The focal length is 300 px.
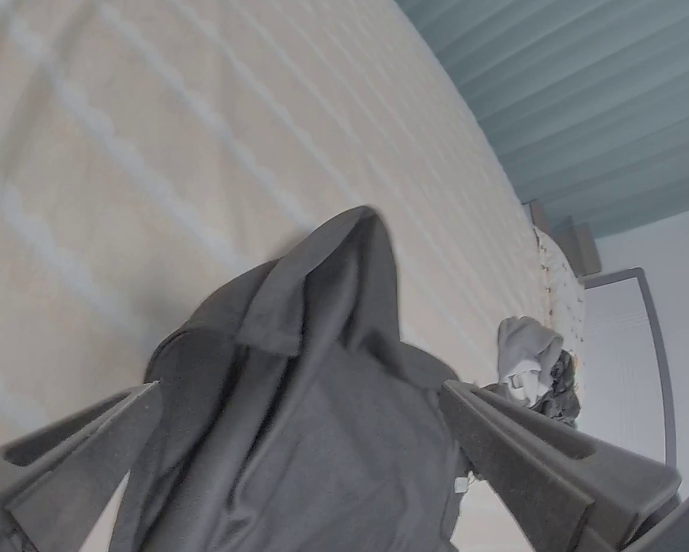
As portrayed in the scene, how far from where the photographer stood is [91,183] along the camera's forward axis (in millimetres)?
134

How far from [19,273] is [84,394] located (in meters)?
0.072

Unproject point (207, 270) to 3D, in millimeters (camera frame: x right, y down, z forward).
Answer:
(-88, -3, 185)

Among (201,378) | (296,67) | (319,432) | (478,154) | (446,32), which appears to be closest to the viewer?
(201,378)

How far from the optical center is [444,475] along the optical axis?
12.99 inches

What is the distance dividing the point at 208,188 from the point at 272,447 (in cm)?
18.6

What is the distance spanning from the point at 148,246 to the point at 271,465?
0.547 feet

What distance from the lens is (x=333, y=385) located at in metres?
0.239

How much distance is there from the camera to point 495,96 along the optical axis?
3.777 feet

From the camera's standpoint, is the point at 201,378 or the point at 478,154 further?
the point at 478,154

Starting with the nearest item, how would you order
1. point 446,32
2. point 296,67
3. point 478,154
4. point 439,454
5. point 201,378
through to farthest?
point 201,378 < point 296,67 < point 439,454 < point 478,154 < point 446,32

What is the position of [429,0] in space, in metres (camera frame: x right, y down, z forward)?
(0.390, -1.082, 0.929)

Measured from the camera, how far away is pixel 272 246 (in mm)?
227

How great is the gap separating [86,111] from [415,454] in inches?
16.35

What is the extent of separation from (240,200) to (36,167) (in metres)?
0.138

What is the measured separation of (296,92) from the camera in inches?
11.21

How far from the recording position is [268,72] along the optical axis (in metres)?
0.260

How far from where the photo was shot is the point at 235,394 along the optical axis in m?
0.175

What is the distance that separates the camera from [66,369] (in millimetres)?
115

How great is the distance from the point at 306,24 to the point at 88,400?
47.4cm

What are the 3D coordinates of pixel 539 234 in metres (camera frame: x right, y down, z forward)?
(0.854, -0.160, 1.223)

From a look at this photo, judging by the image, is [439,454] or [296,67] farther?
[439,454]

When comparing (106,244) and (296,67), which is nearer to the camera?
(106,244)
